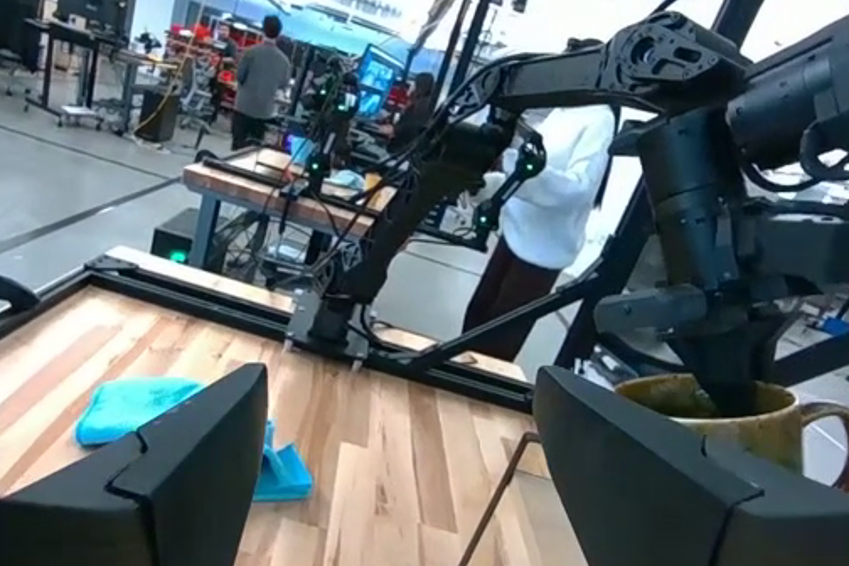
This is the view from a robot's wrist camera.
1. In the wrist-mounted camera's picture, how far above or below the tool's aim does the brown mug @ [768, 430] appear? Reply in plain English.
Just 12.2 cm down.
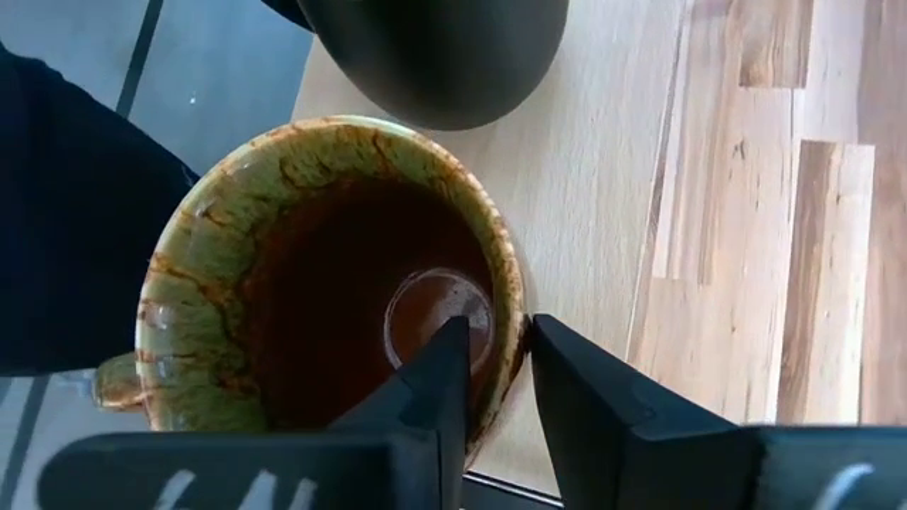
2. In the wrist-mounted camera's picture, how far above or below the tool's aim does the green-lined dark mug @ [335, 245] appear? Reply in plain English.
Just 0.4 cm up.
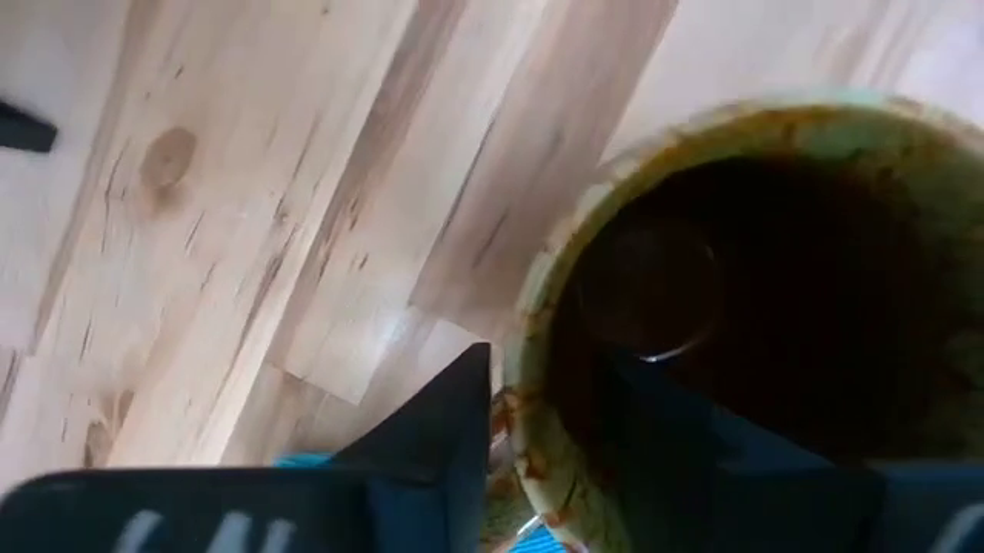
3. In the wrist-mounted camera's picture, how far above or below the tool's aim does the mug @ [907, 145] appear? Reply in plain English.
Just 4.7 cm up.
